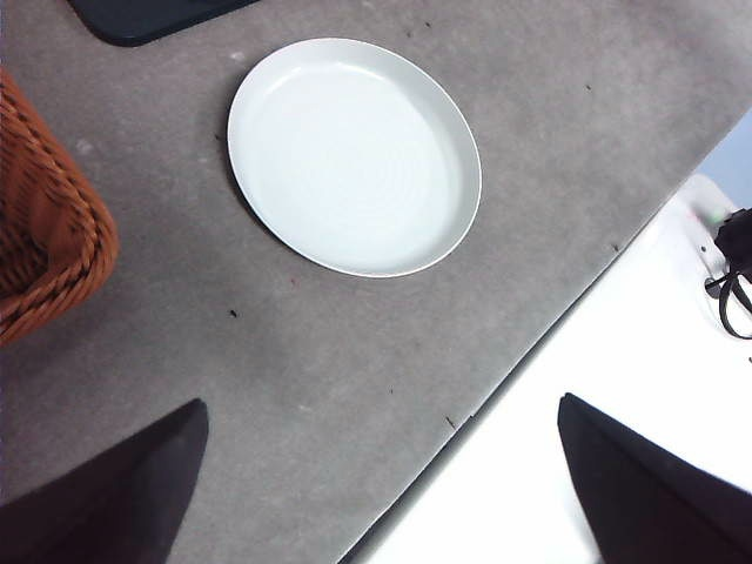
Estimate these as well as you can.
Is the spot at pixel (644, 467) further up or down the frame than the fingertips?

Down.

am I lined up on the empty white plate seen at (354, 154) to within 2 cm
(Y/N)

N.

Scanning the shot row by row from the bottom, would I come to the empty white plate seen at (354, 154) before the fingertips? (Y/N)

N.

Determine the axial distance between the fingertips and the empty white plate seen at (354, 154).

29.7 cm forward.

